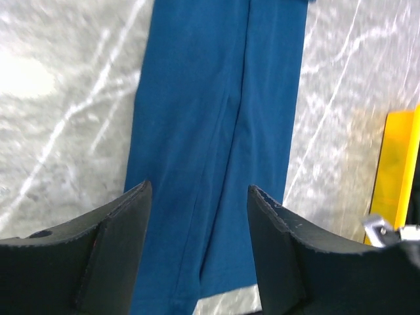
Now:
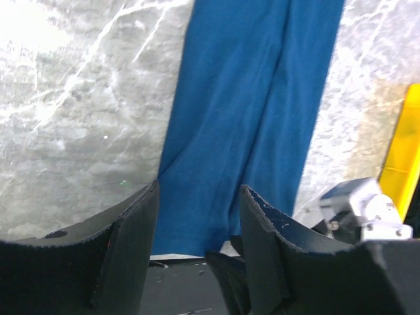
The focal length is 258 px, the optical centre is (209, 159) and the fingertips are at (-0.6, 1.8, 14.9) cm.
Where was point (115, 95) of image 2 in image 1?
[74, 188]
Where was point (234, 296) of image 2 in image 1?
out of view
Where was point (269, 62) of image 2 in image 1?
[228, 114]
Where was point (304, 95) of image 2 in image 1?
[271, 140]
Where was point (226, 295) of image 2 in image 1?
out of view
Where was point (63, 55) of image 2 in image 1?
[17, 162]
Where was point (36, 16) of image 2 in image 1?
out of view
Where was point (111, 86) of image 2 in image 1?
[69, 181]
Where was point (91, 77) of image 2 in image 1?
[47, 176]
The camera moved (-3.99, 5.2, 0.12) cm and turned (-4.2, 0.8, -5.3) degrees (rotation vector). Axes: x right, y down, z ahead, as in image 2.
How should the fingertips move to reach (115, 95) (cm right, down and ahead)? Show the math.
In image 1: (74, 188)
Lens distortion: small
With the camera's turn undone = (74, 188) rotated by (4.2, -0.8, 5.3) degrees = (69, 156)
Parallax in y = 156 - 95 = 61 px
Pixels from centre = 156 - 159 = -3 px
Depth = (focal length × move down - pixels from centre × move ahead) / parallax = (258 × 5.2 - (-3) × 0.12) / 61 = (1341.6 - (-0.36)) / 61 = 1341.96 / 61 = 22.0 cm
Right of the camera = (x - centre x) × depth / focal length = (115 - 209) × 22.0 / 258 = -8.0 cm
Down from the camera = (y - centre y) × depth / focal length = (95 - 159) × 22.0 / 258 = -5.5 cm
From the fingertips = (right, down, depth) - fingertips = (-8.0, -5.5, 22.0) - (-0.6, 1.8, 14.9) = (-7.4, -7.3, 7.1) cm
Would closing now pinch that exact spot? no
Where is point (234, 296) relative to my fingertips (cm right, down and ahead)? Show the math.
In image 1: out of view, so can't triangulate
Depth by eye ≈ 24.1 cm
Right of the camera ≈ 2.4 cm
Down from the camera ≈ 13.0 cm
From the fingertips = (right, down, depth) - fingertips = (2.4, 13.0, 24.1) - (-0.6, 1.8, 14.9) = (3.0, 11.2, 9.2) cm
Would closing now pinch that exact spot? no
